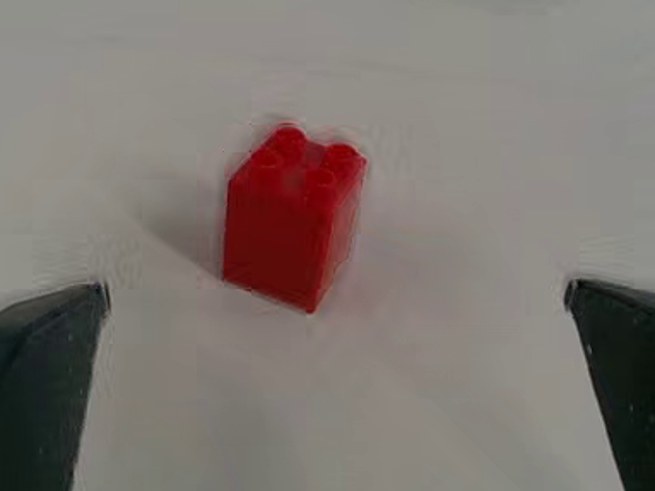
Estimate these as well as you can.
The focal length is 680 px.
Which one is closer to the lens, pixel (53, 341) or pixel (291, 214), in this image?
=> Pixel (53, 341).
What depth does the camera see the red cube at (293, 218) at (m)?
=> That's 0.182m.
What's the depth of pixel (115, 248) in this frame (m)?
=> Somewhere near 0.217m.
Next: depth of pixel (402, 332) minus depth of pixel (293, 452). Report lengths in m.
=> by 0.040m
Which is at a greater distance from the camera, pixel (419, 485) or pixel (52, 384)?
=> Pixel (419, 485) is further.
